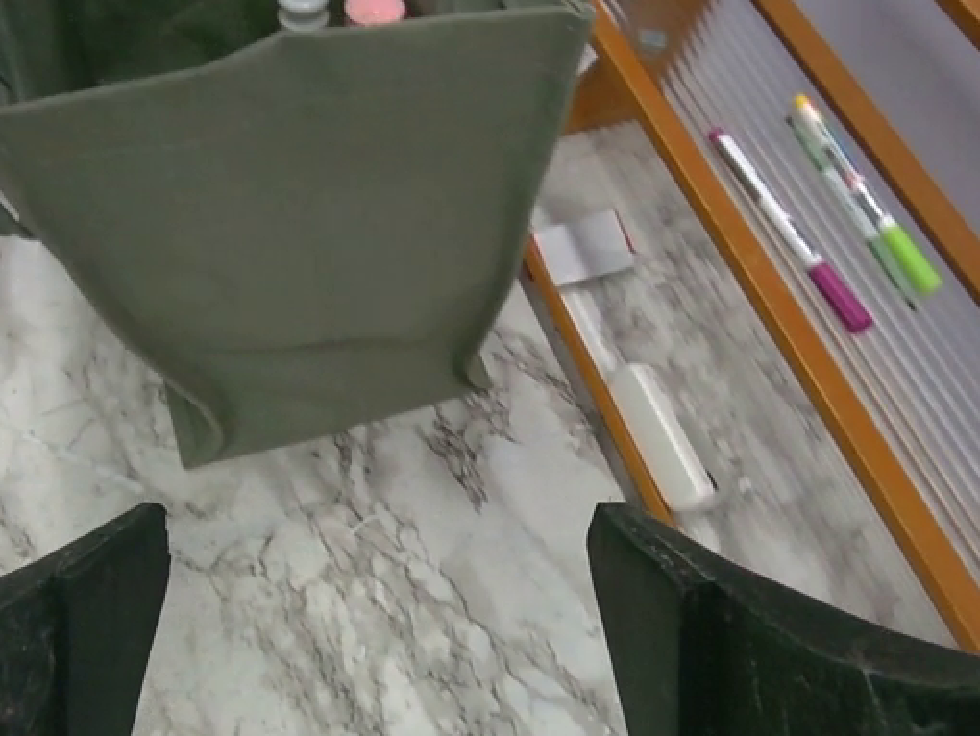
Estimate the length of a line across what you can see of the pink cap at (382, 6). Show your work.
Real size: about 3.1 cm
Edges: (344, 6), (404, 6)
Apparent size = 404 - 344 = 60 px
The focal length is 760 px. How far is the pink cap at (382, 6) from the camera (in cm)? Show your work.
Distance = focal length * real size / apparent size = 760 * 3.1 / 60 = 39.3 cm
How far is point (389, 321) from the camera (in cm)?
41.7
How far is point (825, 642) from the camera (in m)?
0.077
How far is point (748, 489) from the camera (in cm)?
51.6
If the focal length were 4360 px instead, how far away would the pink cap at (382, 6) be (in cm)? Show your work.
Distance = focal length * real size / apparent size = 4360 * 3.1 / 60 = 225.3 cm
